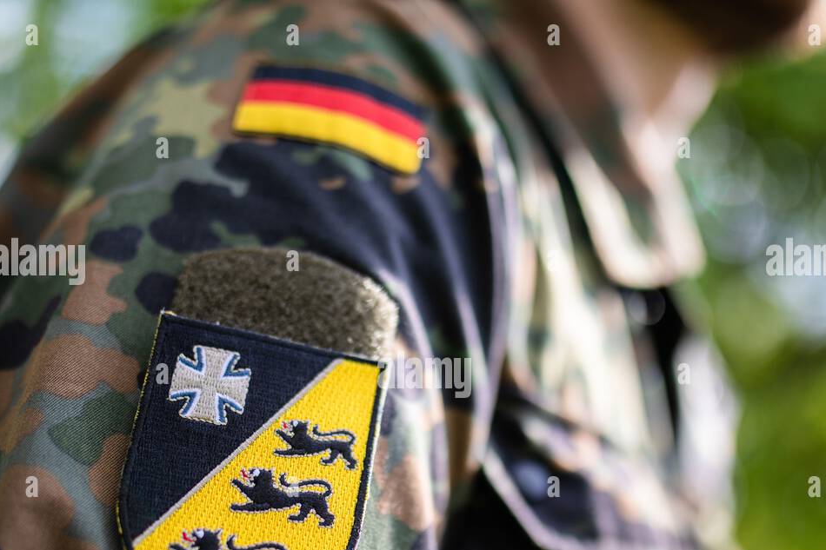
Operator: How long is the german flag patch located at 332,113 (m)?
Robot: 0.054
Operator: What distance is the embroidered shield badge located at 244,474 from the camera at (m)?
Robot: 0.363
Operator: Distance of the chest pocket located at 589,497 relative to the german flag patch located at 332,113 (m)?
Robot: 0.146
